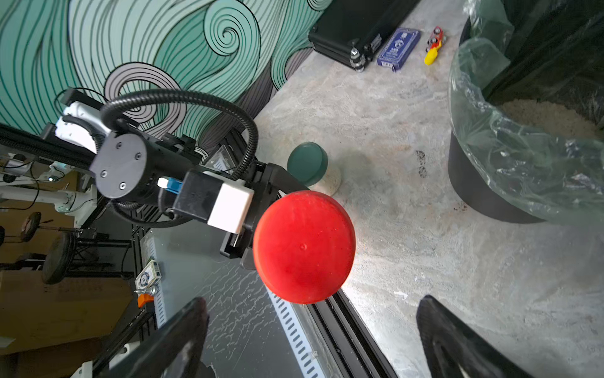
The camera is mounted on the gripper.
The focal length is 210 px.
Input: Ranking the objects by how close they appear to the image's bottom edge, closest first, does the dark green lid at pixel (307,162) rank above the red lid at pixel (305,244)?
Output: No
Input: If a gradient fades the image to black at its top edge, which of the dark green lid at pixel (307,162) or the red lid at pixel (305,244) would be dimmed more?
Output: The dark green lid
Input: Under the convention that brightness falls off with distance from the lens in a depth image, which object shows up more brightly, the red lid at pixel (305,244) or the dark green lid at pixel (307,162)?
Output: The red lid
